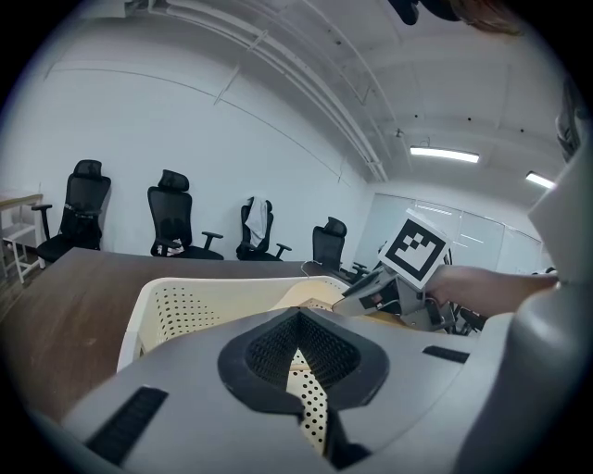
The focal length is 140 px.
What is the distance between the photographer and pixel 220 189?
1472 mm

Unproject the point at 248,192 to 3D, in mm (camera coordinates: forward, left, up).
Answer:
(1687, 599, 600)

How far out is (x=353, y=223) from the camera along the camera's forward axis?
3.348 meters

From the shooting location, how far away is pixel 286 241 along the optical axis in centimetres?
222.3

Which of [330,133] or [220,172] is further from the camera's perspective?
[330,133]

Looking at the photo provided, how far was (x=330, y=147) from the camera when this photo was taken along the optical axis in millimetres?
2315

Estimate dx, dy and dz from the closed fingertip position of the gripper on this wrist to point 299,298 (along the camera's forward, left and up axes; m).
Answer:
(0.133, 0.001, -0.055)

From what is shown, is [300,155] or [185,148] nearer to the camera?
[185,148]

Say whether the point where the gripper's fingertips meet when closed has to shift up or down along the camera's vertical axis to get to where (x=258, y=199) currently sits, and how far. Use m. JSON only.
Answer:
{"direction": "up", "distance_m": 0.549}

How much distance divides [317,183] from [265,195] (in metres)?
1.008

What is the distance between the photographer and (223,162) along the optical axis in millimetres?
1404

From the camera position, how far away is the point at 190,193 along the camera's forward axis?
1292 mm

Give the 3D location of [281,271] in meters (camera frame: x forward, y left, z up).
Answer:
(0.655, 0.069, -0.157)

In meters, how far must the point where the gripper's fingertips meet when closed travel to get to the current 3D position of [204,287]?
0.150

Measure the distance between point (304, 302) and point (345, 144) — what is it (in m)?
3.305

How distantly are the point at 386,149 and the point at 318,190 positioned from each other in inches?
82.34

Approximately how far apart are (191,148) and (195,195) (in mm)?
528

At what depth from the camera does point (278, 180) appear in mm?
1889

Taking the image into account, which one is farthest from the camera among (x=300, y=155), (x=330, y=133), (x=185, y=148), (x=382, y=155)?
(x=382, y=155)

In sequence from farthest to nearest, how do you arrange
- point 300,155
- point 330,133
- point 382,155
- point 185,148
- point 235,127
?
point 382,155
point 330,133
point 300,155
point 235,127
point 185,148

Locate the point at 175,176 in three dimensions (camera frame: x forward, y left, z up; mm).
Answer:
(1054, 1175, 615)

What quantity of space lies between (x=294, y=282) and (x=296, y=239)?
205.6cm

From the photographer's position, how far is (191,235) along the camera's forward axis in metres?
1.335

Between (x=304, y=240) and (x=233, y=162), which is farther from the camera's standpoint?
(x=304, y=240)

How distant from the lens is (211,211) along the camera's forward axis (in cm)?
148.4

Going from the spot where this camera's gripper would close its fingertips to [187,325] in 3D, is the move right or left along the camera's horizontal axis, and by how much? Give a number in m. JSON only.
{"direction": "left", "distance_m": 0.176}

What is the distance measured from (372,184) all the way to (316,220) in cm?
224.2
